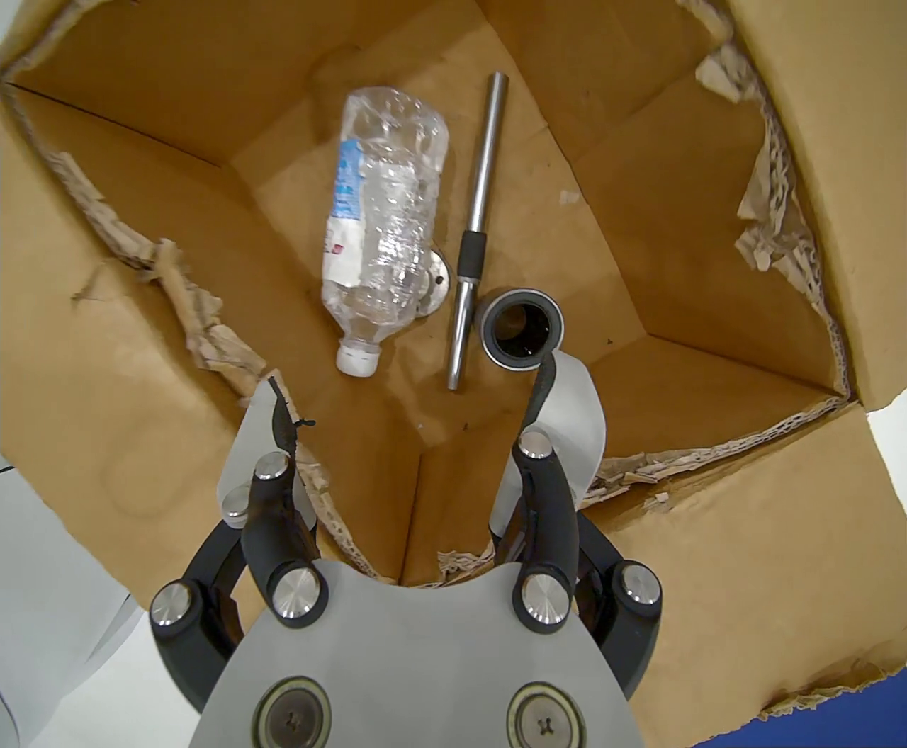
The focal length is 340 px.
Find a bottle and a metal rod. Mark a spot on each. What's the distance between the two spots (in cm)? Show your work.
Bottle: at (392, 136), depth ≈ 19.7 cm
Metal rod: at (470, 263), depth ≈ 24.8 cm
Gap across the image ≈ 8.0 cm
Depth gap = 24.8 - 19.7 = 5.1 cm
Distance = sqrt(gap across the image^2 + depth gap^2) = sqrt(8.0^2 + 5.1^2) = 9.5 cm
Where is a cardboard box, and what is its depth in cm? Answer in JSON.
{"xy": [650, 198], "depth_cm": 17.4}
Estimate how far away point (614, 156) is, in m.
0.180
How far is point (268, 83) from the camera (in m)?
0.203
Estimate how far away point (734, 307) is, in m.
0.157
